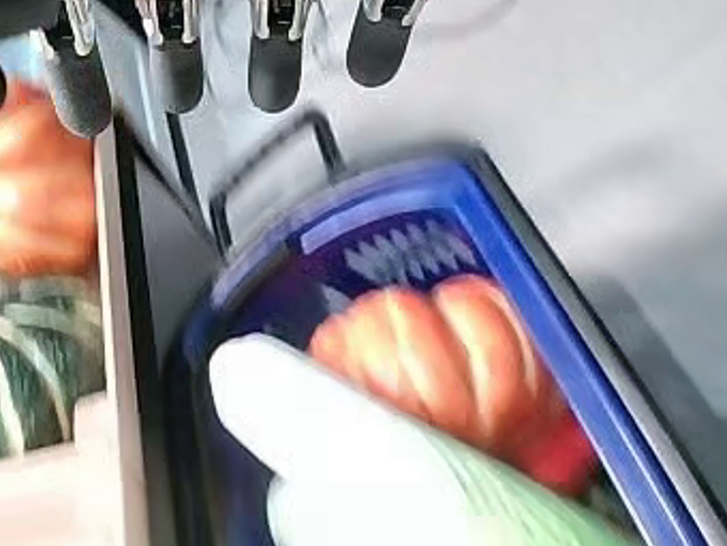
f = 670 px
pixel [244, 290] camera distance = 566 millimetres.
pixel [99, 459] distance to camera = 458 millimetres.
pixel [702, 523] or pixel [125, 375] farther away = Pixel [125, 375].
measured distance pixel [63, 249] to pixel [105, 219] = 54 millimetres.
closer: pixel [629, 234] or pixel [63, 249] = Pixel [63, 249].
